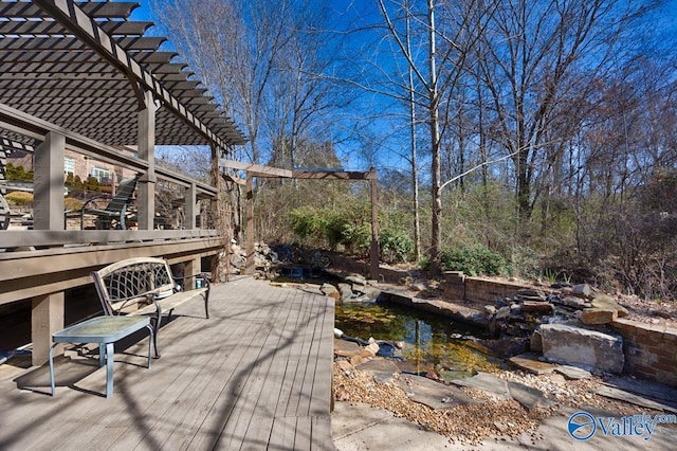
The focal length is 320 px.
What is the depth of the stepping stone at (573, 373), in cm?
337.7
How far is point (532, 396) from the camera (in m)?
2.85
